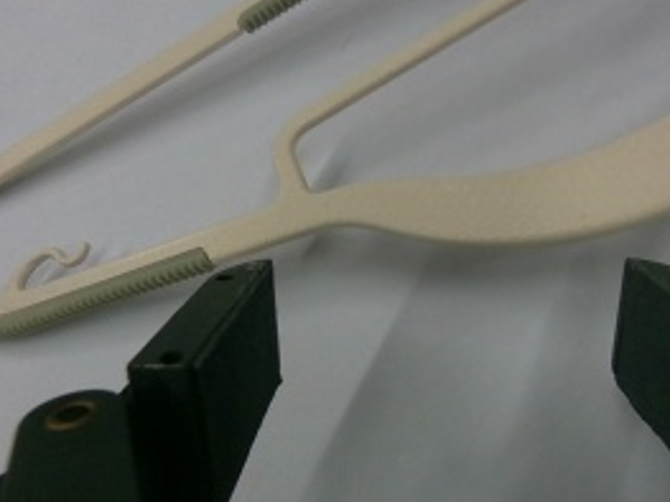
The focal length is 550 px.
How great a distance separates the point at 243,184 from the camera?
166 mm

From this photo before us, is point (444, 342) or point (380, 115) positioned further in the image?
point (380, 115)

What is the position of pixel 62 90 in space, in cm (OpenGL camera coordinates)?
(-10.2, 6.1, -22.4)

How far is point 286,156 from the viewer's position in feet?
0.53

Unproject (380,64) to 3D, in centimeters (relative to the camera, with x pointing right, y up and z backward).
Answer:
(1.4, 5.4, -16.2)

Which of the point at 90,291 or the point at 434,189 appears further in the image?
the point at 90,291

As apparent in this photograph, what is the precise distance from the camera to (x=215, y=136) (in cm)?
18.0

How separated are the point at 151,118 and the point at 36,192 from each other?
0.05m

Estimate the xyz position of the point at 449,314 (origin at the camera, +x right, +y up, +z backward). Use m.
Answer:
(0.027, -0.015, -0.125)

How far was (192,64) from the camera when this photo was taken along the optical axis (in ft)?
0.66

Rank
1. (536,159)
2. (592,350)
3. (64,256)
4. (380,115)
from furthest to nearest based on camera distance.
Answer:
(64,256), (380,115), (536,159), (592,350)

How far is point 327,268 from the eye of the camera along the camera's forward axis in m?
0.14

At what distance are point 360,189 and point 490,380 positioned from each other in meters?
0.05

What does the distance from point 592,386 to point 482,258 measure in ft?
0.12

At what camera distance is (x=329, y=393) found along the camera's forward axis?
0.13 metres

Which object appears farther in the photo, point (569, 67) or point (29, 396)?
point (29, 396)

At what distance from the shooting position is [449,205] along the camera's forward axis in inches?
4.72

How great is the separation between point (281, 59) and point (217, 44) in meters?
0.03

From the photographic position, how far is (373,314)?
13.2 centimetres

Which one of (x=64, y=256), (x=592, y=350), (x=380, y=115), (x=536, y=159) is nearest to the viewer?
(x=592, y=350)

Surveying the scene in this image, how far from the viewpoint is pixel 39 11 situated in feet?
0.85

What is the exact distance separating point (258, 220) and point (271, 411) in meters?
0.05

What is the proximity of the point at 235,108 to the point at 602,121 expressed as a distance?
11.2 centimetres
